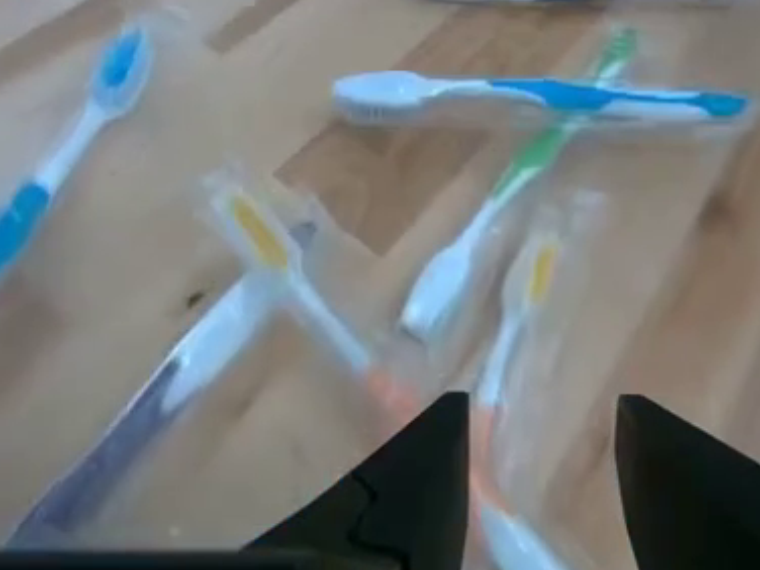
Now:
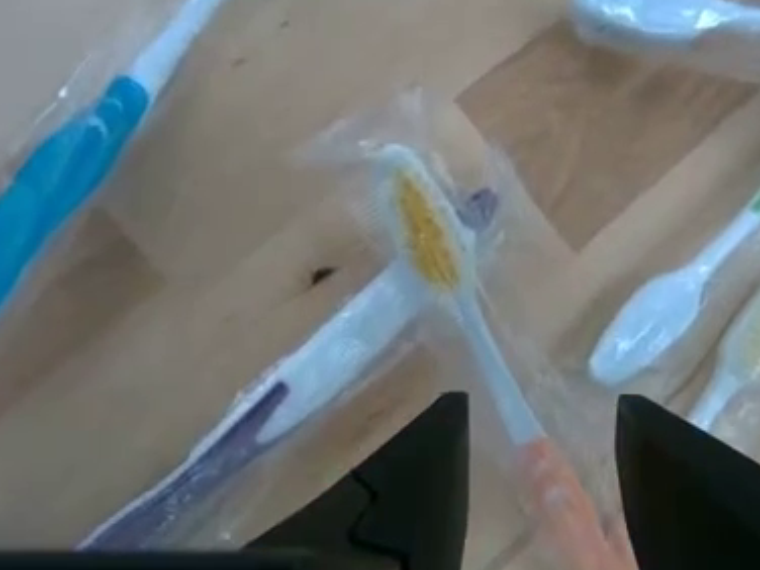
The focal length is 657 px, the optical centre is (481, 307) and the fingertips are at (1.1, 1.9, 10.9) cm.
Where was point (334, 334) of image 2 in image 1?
[210, 323]
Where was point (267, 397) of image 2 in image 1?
[163, 374]
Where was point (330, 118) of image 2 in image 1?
[184, 186]
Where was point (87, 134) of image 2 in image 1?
[5, 217]
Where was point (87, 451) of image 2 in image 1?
[22, 446]
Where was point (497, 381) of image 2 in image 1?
[337, 335]
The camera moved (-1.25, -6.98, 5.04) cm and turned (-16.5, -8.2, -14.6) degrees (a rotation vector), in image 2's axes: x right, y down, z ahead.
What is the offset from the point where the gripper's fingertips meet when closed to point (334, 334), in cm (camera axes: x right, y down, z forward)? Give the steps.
In image 1: (210, 323)
Lens distortion: small
With the camera's turn undone = (210, 323) rotated by (16.5, 8.2, 14.6) degrees = (333, 77)
Parallax in y = 77 - 334 = -257 px
Pixels from centre = 77 - 307 = -230 px
Depth = (focal length * move down - pixels from centre * move ahead) / parallax = (657 * (-6.98) - (-230) * 5.04) / (-257) = (-4585.86 - (-1159.2)) / (-257) = -3426.66 / (-257) = 13.3 cm
Right of the camera = (x - centre x) * depth / focal length = (334 - 481) * 13.3 / 657 = -3.0 cm
Down from the camera = (y - centre y) * depth / focal length = (334 - 307) * 13.3 / 657 = 0.5 cm
From the fingertips = (right, down, depth) - fingertips = (-3.0, 0.5, 13.3) - (1.1, 1.9, 10.9) = (-4.1, -1.4, 2.4) cm
Would closing now pinch that exact spot? no
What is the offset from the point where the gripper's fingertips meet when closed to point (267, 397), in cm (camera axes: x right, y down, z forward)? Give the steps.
In image 1: (163, 374)
Lens distortion: small
With the camera's turn undone = (163, 374) rotated by (16.5, 8.2, 14.6) degrees = (282, 117)
Parallax in y = 117 - 397 = -280 px
Pixels from centre = 117 - 307 = -190 px
Depth = (focal length * move down - pixels from centre * move ahead) / parallax = (657 * (-6.98) - (-190) * 5.04) / (-280) = (-4585.86 - (-957.6)) / (-280) = -3628.26 / (-280) = 13.0 cm
Right of the camera = (x - centre x) * depth / focal length = (267 - 481) * 13.0 / 657 = -4.2 cm
Down from the camera = (y - centre y) * depth / focal length = (397 - 307) * 13.0 / 657 = 1.8 cm
From the fingertips = (right, down, depth) - fingertips = (-4.2, 1.8, 13.0) - (1.1, 1.9, 10.9) = (-5.3, -0.1, 2.1) cm
Would closing now pinch that exact spot? no
